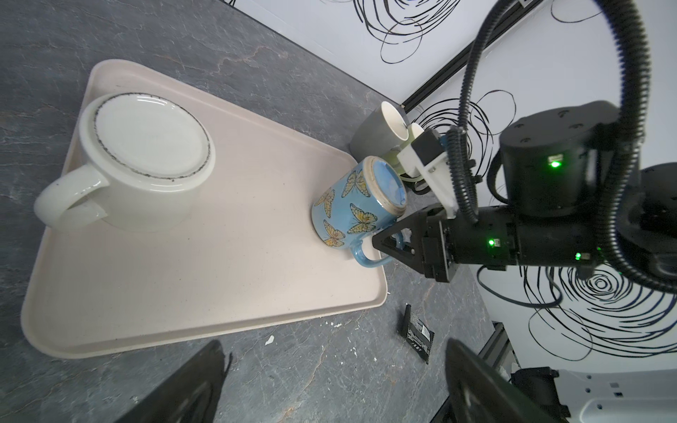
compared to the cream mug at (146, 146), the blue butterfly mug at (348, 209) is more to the right in this shot.
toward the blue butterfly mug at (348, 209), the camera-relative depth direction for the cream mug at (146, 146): farther
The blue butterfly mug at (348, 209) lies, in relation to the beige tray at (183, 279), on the right side of it in the image.
